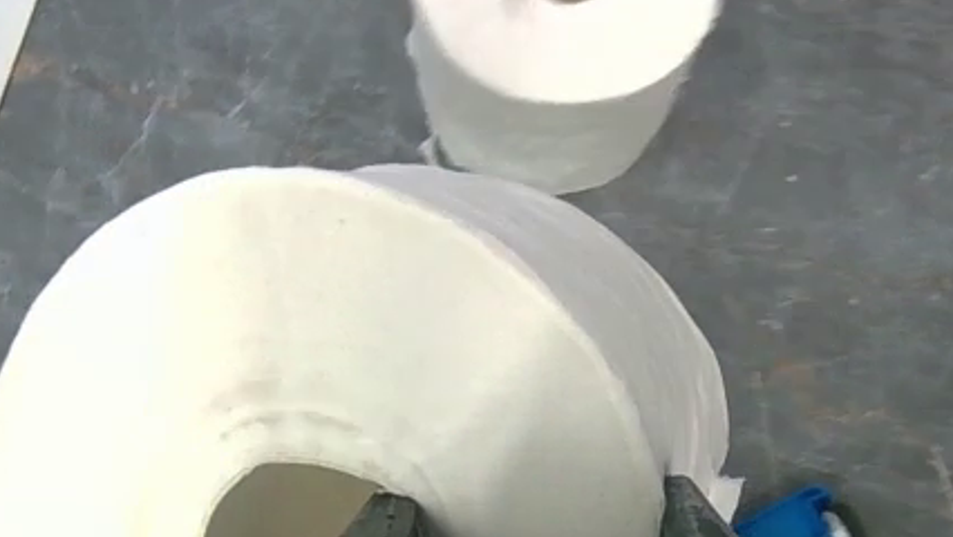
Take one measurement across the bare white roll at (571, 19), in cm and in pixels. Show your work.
Actual size ≈ 10.5 cm
Edges: (414, 19), (714, 19)
Size in pixels = 714 - 414 = 300 px
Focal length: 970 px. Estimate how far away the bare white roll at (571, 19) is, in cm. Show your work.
Distance = focal length × actual size / size in pixels = 970 × 10.5 / 300 = 34.0 cm
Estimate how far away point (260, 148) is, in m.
0.422
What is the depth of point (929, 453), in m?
0.437
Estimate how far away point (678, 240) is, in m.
0.437
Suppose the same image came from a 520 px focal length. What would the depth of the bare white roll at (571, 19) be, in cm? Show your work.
Distance = focal length × actual size / size in pixels = 520 × 10.5 / 300 = 18.2 cm
